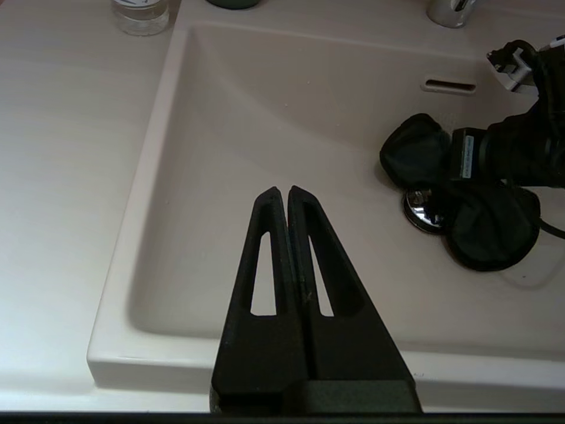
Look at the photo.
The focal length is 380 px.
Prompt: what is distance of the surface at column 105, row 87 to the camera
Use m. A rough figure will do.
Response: 0.40 m.

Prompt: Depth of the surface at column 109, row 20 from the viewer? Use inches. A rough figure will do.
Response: 18 in.

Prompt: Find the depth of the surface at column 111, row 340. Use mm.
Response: 219 mm.

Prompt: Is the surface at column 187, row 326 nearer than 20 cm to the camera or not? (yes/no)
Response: No.

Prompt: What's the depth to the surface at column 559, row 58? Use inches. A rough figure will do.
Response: 11 in.

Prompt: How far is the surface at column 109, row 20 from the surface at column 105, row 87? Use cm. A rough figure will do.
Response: 12 cm.

